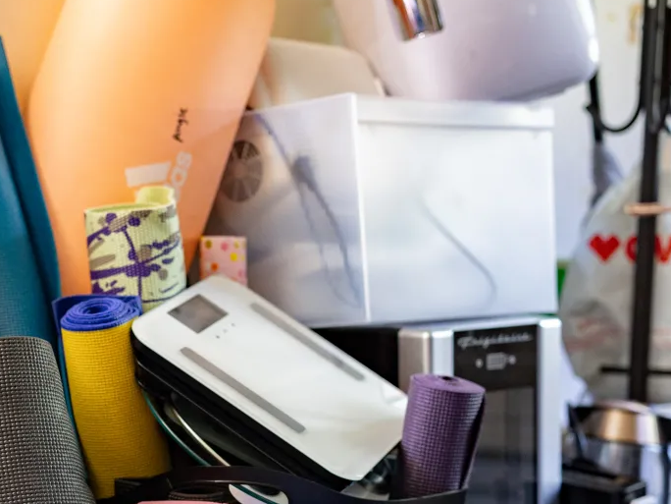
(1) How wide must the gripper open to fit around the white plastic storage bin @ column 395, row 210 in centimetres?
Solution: About 29 cm across.
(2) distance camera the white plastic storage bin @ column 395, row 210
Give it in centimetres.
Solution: Roughly 252 cm.
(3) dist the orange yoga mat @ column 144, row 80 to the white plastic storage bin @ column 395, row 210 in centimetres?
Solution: About 38 cm.
